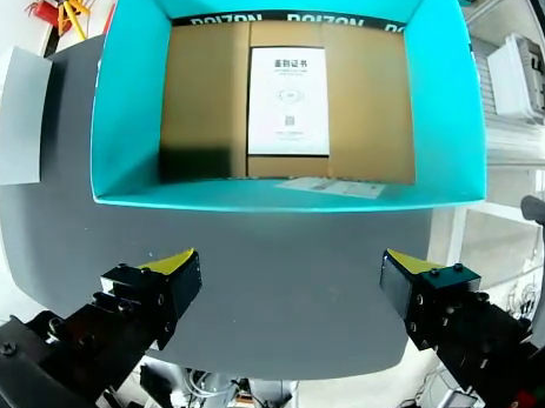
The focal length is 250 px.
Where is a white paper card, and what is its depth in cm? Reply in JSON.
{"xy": [286, 100], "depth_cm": 34.4}
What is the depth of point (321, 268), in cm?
35.1
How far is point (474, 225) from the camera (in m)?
1.08
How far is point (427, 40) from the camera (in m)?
0.27
